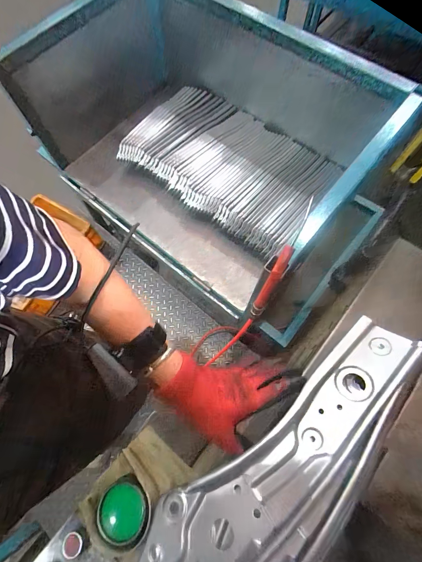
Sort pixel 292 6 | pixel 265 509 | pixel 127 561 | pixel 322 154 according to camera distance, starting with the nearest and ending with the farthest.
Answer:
pixel 265 509
pixel 127 561
pixel 322 154
pixel 292 6

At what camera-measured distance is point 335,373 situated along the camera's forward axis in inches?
14.12

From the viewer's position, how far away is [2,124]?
0.919 m

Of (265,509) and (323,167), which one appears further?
(323,167)

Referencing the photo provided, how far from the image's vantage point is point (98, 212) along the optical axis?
1.094 m

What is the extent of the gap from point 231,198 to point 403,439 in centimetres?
75.1

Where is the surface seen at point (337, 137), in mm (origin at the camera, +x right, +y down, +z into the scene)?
(427, -484, 972)

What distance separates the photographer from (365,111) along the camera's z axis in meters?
0.854

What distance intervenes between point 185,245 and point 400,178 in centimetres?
66.4

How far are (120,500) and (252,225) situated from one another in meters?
0.764

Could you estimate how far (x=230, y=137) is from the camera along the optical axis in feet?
3.465

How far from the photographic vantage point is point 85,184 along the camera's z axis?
3.537 feet

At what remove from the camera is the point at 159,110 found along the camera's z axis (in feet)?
3.678

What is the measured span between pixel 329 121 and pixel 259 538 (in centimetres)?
108.2

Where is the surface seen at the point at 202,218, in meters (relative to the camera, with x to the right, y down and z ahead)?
(-0.030, -0.221, 0.995)

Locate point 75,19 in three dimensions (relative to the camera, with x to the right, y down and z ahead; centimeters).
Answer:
(-43.8, -84.3, 91.4)

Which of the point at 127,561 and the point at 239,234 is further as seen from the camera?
the point at 239,234

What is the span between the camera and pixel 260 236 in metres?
0.915

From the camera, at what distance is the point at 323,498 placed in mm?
302

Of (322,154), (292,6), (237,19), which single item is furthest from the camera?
(292,6)

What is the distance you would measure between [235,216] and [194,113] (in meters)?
0.506

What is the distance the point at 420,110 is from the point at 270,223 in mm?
429

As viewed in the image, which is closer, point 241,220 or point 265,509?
point 265,509
